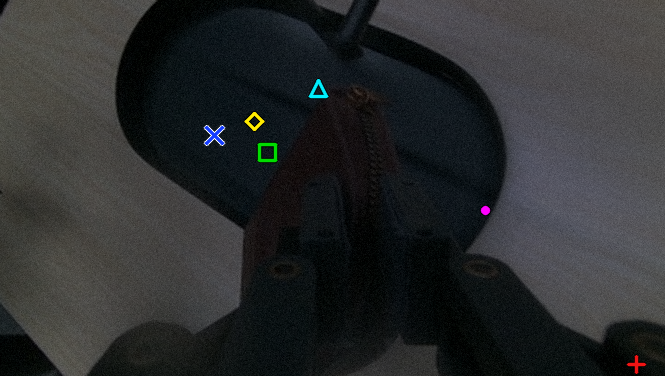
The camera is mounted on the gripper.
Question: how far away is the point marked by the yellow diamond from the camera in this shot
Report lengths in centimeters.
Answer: roughly 29.6 cm

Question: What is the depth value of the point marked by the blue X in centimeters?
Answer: roughly 30.6 cm

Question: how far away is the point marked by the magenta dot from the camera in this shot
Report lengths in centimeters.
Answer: roughly 24.2 cm

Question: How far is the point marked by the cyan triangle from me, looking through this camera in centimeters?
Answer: roughly 28.3 cm

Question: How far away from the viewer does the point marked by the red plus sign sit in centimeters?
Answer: roughly 5.3 cm

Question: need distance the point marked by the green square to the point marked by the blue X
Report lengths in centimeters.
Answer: roughly 4.9 cm

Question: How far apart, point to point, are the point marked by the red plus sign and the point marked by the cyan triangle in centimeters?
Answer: roughly 25.3 cm

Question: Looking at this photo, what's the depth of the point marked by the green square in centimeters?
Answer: roughly 29.0 cm

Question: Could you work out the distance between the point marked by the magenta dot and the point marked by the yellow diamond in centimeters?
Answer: roughly 17.2 cm

